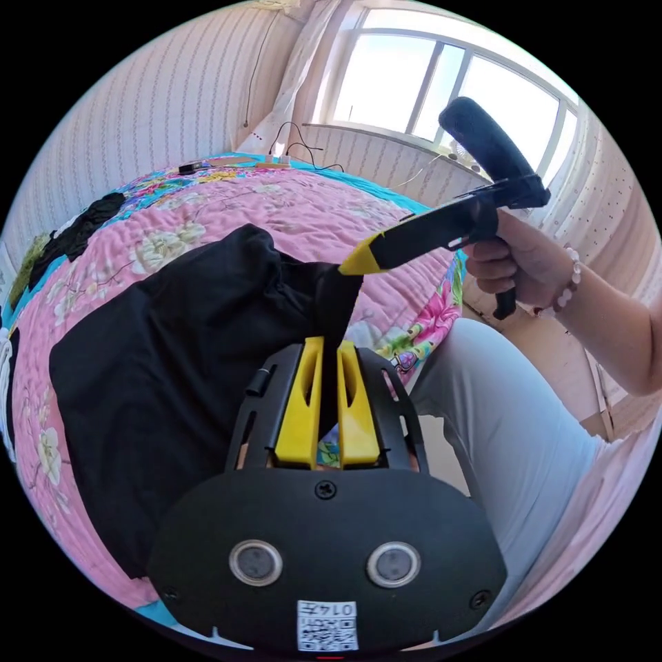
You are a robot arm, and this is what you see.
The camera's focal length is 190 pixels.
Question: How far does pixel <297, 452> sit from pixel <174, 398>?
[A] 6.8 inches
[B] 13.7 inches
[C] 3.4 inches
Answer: A

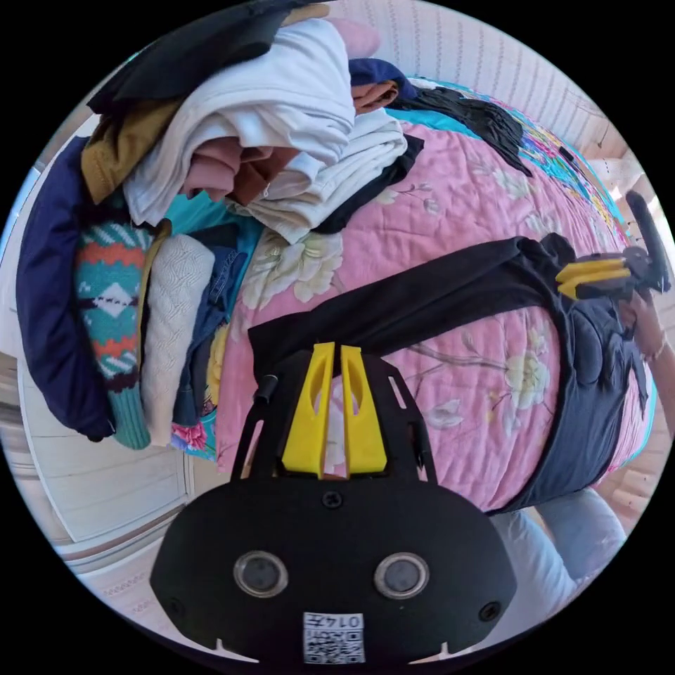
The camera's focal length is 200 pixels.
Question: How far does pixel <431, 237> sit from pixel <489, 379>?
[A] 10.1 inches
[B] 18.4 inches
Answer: A

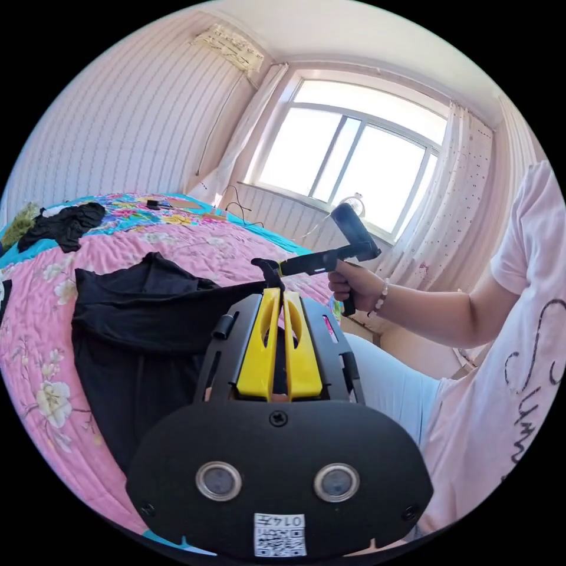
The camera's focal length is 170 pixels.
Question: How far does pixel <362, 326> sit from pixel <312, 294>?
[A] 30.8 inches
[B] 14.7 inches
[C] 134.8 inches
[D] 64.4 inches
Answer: D

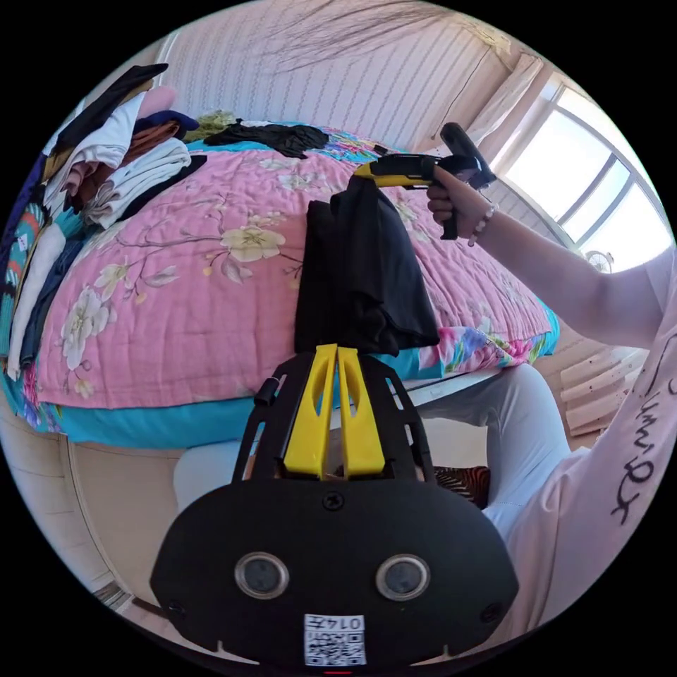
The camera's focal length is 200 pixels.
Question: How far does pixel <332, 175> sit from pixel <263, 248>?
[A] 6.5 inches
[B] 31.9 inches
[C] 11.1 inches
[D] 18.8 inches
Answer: D

